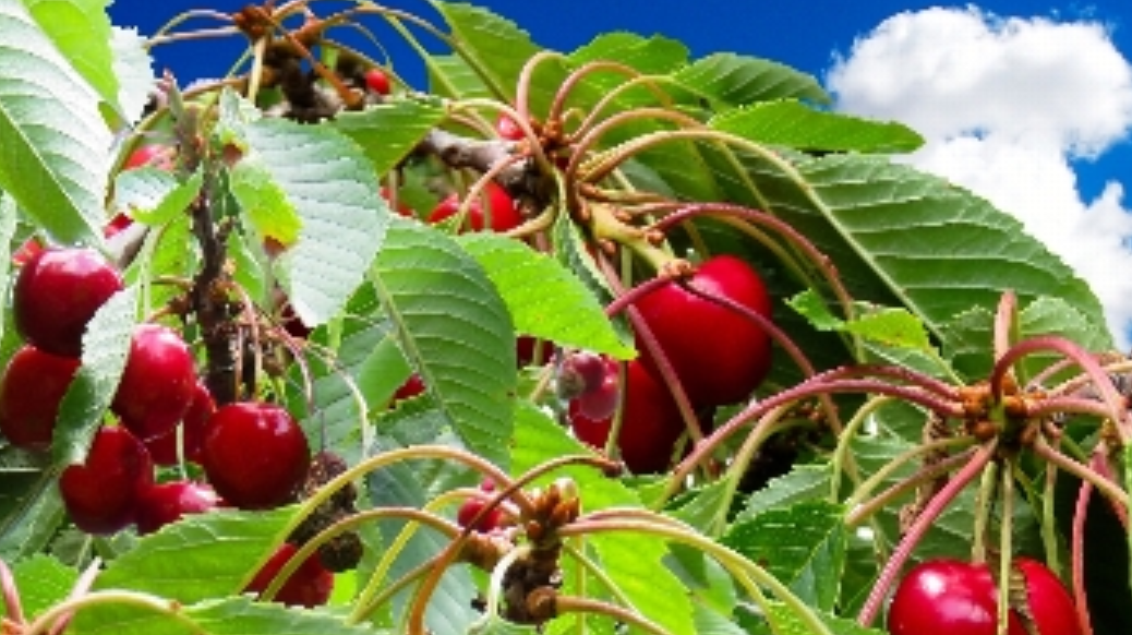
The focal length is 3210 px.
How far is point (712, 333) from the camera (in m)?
0.760
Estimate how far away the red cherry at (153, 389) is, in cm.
62.9
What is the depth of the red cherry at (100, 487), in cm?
64.2
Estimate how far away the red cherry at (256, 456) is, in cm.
63.1
